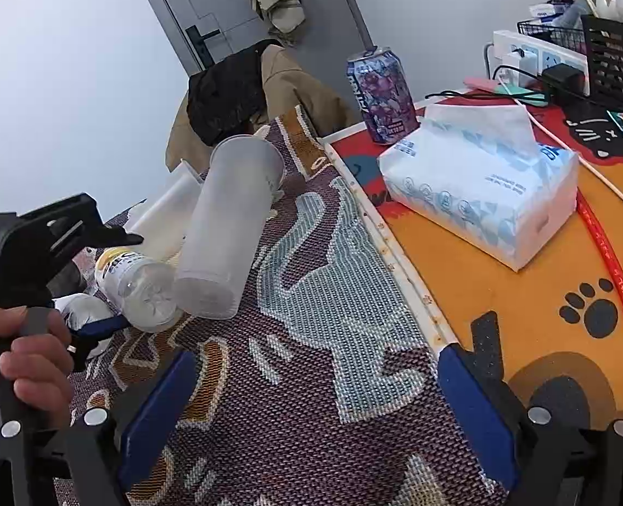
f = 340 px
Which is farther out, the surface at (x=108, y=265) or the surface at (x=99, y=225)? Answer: The surface at (x=108, y=265).
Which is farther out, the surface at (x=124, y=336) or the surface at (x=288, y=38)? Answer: The surface at (x=288, y=38).
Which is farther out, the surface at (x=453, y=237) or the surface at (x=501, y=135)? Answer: The surface at (x=453, y=237).
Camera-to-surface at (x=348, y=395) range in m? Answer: 0.176 m.
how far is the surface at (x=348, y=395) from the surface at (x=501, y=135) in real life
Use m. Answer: 0.179 m.
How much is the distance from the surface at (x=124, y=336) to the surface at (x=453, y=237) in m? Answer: 0.323 m.
